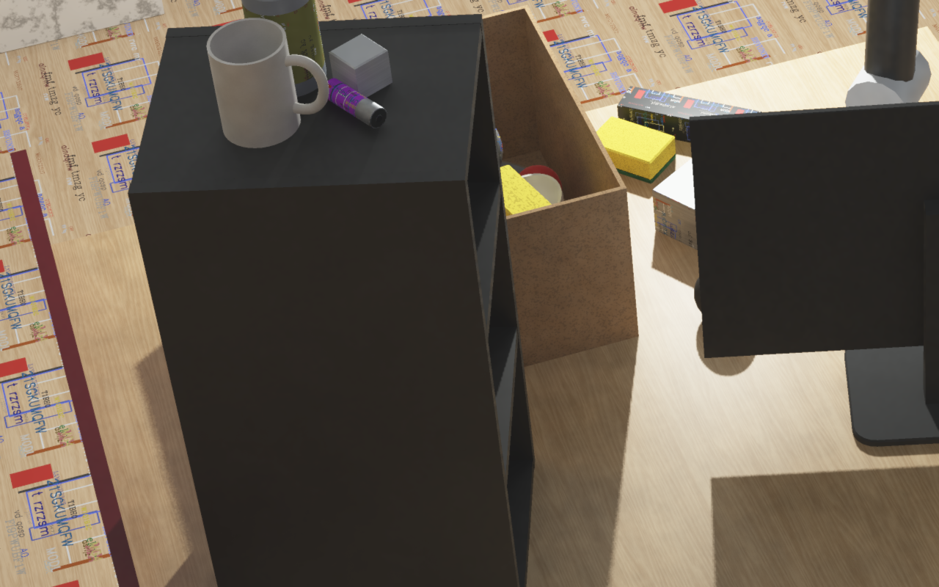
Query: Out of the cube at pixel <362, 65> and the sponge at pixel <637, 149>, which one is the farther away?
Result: The sponge
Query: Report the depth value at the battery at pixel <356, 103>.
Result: 2.66 m
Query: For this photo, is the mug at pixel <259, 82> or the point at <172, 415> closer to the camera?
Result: The mug at pixel <259, 82>
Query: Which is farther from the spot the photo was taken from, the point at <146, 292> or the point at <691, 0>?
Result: The point at <691, 0>
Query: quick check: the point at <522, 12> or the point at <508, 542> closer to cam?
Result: The point at <508, 542>
